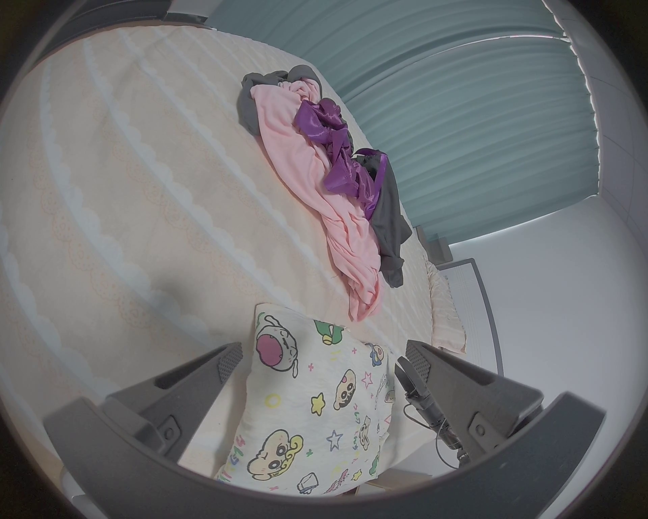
What's the depth of the spot at pixel column 421, row 134 in this frame?
[A] 0.673 meters [B] 1.067 meters [C] 0.424 meters [D] 0.268 meters
B
Is the spot at pixel column 217, row 320 more distant from the camera than 0.06 meters?
[A] No [B] Yes
B
Work out how far the spot at pixel column 180, row 182 is from the spot at pixel column 396, row 301.
[A] 0.138 meters [B] 0.271 meters [C] 0.533 meters [D] 0.070 meters
C
